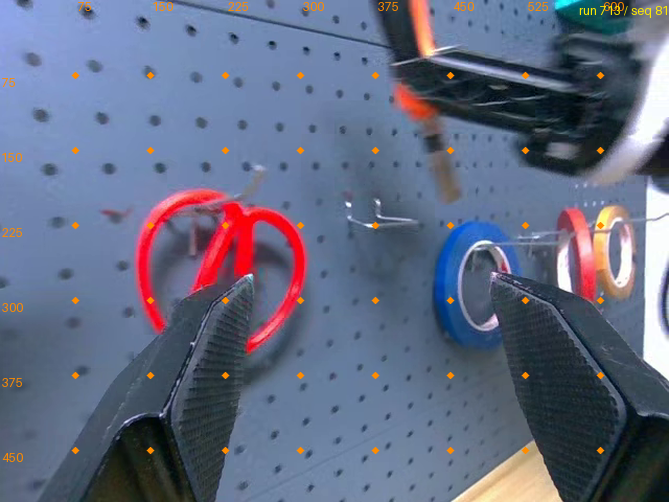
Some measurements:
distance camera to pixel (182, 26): 22.2 cm
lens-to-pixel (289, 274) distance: 26.9 cm
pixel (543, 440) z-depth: 8.1 cm
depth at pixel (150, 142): 21.6 cm
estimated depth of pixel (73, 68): 19.5 cm
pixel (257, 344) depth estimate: 23.9 cm
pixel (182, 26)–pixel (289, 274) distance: 15.4 cm
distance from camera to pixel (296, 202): 26.8 cm
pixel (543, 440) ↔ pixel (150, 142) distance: 21.5 cm
